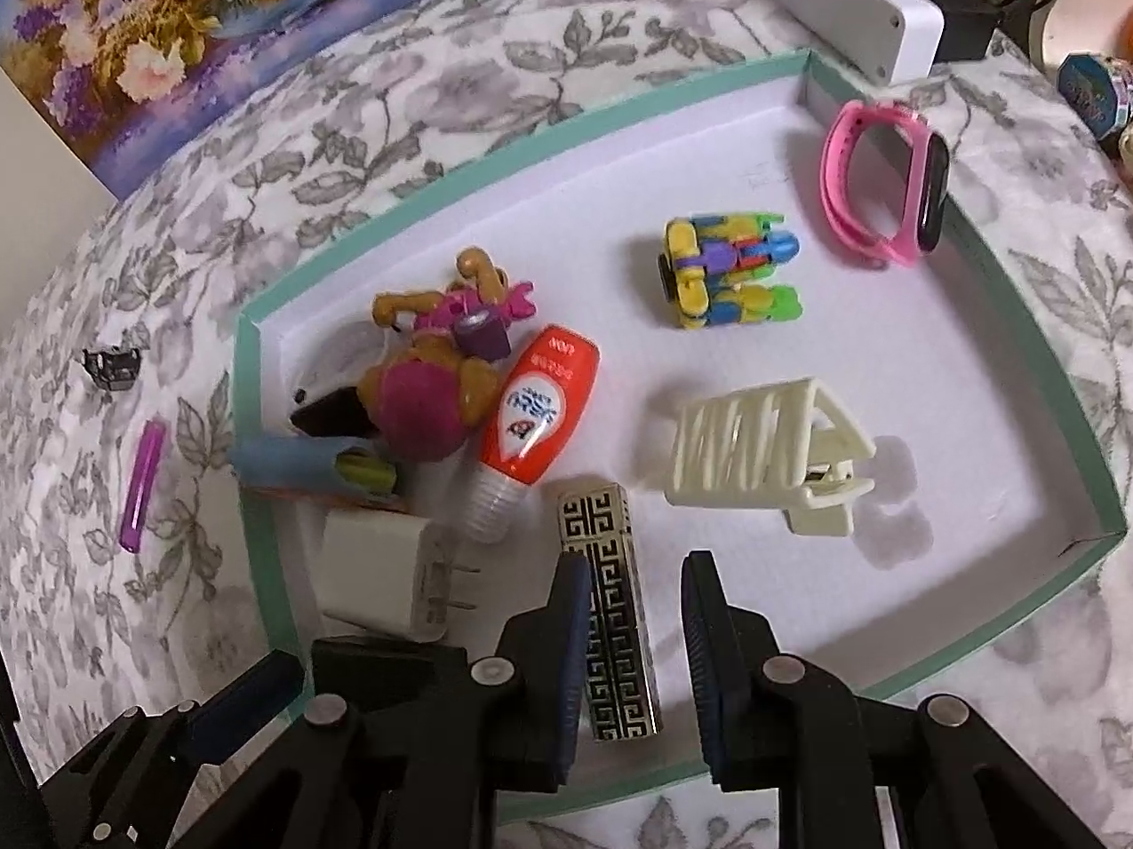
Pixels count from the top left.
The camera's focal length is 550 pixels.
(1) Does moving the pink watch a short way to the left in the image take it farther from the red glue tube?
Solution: no
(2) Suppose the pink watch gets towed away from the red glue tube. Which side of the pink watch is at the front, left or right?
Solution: right
